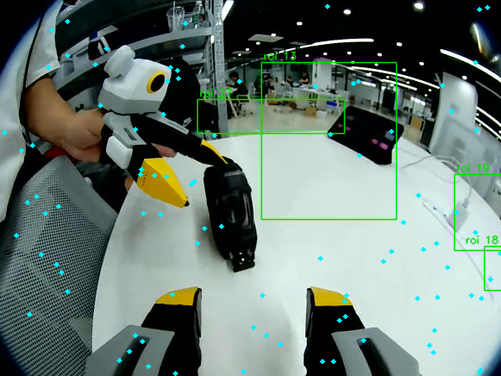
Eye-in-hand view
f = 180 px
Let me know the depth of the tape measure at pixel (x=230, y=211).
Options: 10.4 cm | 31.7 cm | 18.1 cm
18.1 cm

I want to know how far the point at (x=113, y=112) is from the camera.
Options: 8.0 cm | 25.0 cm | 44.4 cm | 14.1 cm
14.1 cm

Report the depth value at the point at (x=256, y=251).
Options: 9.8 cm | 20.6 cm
20.6 cm

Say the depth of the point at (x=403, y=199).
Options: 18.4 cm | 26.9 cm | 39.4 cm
26.9 cm

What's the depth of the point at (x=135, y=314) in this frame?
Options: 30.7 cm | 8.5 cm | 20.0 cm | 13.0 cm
13.0 cm

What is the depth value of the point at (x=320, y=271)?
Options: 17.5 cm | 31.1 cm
17.5 cm

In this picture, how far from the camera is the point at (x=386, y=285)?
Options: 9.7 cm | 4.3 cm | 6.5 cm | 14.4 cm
14.4 cm

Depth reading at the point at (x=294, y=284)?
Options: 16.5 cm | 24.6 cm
16.5 cm

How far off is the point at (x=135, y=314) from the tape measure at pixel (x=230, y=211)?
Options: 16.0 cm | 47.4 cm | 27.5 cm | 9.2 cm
16.0 cm

